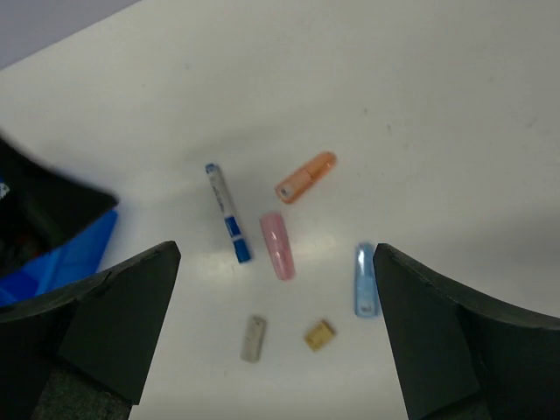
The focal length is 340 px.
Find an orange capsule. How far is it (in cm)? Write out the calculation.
Location: (302, 179)
Endpoints: (279, 198), (334, 154)
Apparent span = √((334 − 279)² + (198 − 154)²) = 70 px
Real span ≈ 8.8 cm
Distance from the camera = focal length × real span ÷ apparent span = 340 × 8.8 ÷ 70 = 42.7 cm
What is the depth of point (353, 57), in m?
0.434
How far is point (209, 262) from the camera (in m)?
0.472
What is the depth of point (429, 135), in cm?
39.8
